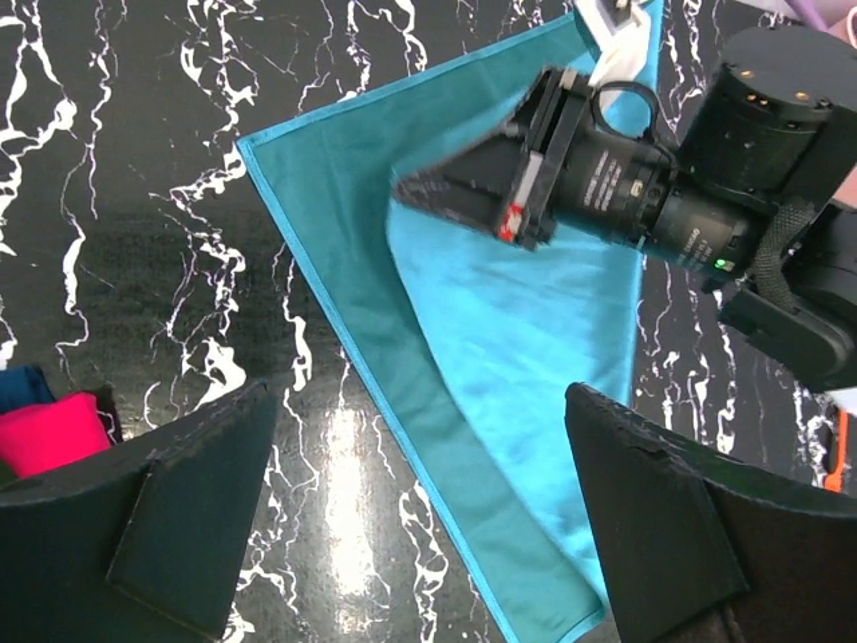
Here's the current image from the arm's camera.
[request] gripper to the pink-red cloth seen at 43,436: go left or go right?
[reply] Left.
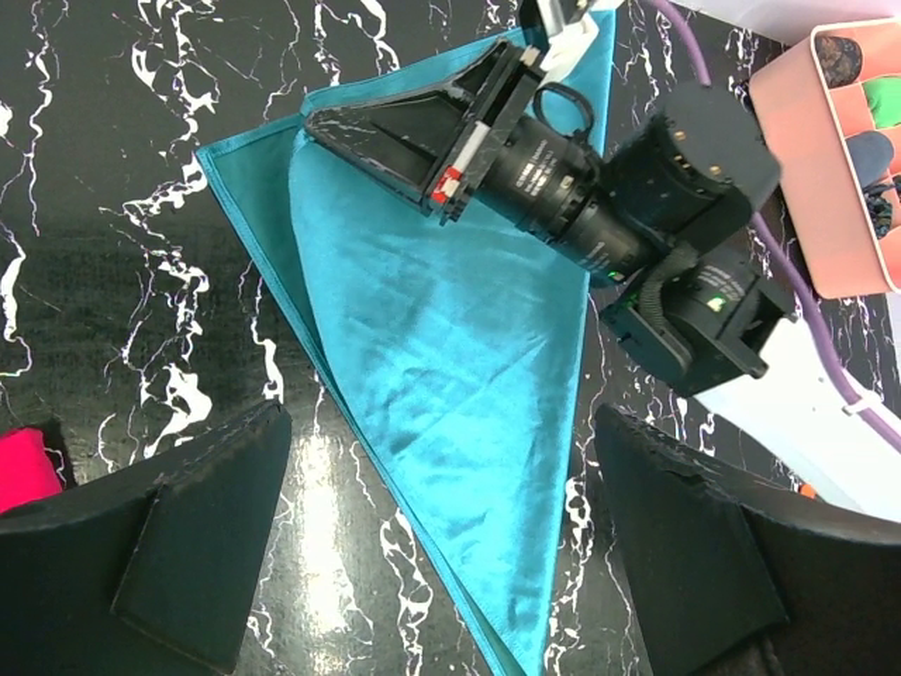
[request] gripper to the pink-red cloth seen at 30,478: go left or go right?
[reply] Left.
